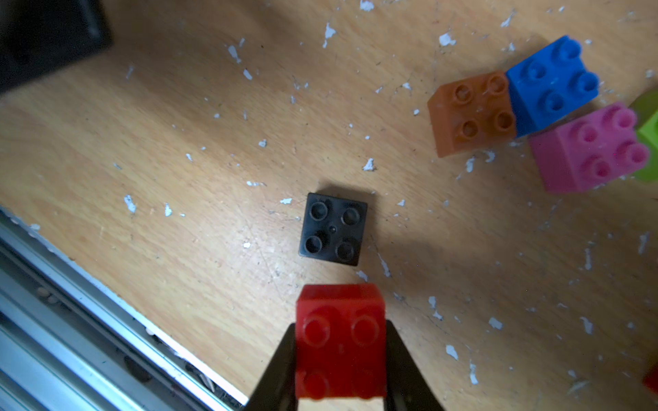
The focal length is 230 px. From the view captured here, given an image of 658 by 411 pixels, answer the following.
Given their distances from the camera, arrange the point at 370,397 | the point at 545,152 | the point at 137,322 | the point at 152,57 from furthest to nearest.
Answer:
1. the point at 137,322
2. the point at 152,57
3. the point at 545,152
4. the point at 370,397

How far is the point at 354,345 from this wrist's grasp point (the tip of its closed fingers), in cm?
1.9

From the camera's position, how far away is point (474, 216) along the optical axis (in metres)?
0.132

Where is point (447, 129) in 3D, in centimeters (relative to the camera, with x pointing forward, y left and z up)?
(11.6, -5.8, 3.5)

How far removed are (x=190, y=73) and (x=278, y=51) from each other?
2.22 inches

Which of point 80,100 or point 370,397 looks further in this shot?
point 80,100

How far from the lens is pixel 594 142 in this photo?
0.347 feet

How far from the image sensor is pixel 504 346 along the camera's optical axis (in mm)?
133

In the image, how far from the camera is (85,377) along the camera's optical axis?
14.8cm

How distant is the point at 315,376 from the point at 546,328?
0.456 feet

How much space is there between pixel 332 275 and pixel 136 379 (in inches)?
6.10

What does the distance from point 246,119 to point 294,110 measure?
3.0 cm

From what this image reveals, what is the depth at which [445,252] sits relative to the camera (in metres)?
0.134

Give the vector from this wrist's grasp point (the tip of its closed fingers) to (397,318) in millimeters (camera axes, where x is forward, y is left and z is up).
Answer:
(41, -38, -12)

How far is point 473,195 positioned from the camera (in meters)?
0.132

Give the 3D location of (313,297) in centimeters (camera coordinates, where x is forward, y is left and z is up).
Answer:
(8.3, 0.7, -3.2)

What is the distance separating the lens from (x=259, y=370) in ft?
0.467

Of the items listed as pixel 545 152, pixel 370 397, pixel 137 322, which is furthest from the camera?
pixel 137 322

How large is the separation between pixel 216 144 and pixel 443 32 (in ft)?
0.482

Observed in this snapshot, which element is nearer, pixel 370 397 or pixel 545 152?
pixel 370 397

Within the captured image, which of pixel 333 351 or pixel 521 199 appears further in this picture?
pixel 521 199

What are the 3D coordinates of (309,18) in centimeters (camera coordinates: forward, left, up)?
(13.7, 1.4, 10.2)

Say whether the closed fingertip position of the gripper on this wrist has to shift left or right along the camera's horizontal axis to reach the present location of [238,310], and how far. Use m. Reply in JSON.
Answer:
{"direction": "left", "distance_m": 0.059}

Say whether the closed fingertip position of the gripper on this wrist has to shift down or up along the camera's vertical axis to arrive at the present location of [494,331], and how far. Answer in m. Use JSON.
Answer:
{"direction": "down", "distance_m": 0.018}

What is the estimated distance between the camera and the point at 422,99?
0.438 ft

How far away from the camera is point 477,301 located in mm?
133

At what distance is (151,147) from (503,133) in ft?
0.655
